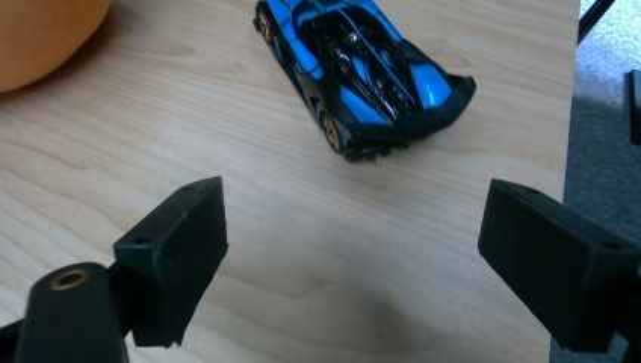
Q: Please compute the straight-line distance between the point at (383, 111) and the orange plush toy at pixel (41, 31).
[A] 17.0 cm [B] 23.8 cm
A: A
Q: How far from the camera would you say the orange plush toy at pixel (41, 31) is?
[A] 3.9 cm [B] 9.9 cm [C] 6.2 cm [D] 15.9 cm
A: D
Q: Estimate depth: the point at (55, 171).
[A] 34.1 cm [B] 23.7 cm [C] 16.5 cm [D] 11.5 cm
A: C
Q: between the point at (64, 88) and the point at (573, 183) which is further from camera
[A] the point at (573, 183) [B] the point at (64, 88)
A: A
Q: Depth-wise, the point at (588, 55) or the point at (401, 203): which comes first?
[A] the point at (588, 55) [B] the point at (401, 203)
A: B
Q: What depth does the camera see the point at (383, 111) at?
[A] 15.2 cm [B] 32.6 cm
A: A
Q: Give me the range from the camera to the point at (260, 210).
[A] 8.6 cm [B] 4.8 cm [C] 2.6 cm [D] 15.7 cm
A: D
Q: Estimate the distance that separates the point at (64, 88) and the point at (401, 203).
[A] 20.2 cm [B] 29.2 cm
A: A
